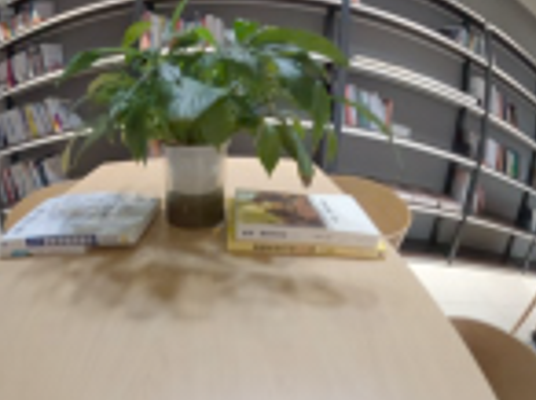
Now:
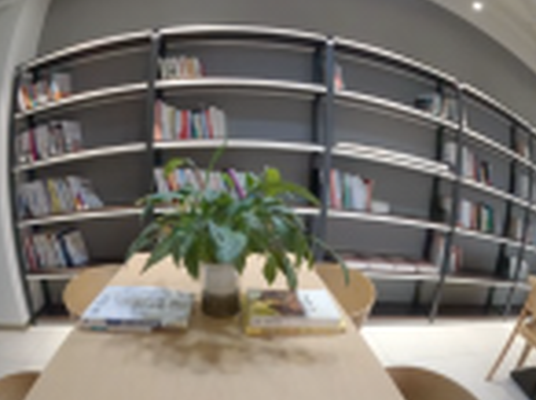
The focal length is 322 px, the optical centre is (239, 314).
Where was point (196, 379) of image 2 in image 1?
[130, 330]
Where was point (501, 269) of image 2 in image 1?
[522, 220]
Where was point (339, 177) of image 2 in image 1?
[355, 94]
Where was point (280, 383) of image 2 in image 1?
[282, 341]
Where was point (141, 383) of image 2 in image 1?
[43, 337]
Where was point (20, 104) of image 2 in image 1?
out of view
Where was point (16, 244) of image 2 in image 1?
out of view
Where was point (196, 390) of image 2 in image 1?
[125, 352]
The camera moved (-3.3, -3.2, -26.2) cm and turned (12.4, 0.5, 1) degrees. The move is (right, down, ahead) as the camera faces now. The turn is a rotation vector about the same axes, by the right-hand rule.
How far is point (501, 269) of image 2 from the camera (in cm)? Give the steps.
Same point in image 1: (522, 220)
Lens distortion: too large to triangulate
Depth by eye ≈ 236.5 cm
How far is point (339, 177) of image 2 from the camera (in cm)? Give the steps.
Same point in image 1: (355, 94)
Lens distortion: too large to triangulate
Depth by eye ≈ 195.4 cm
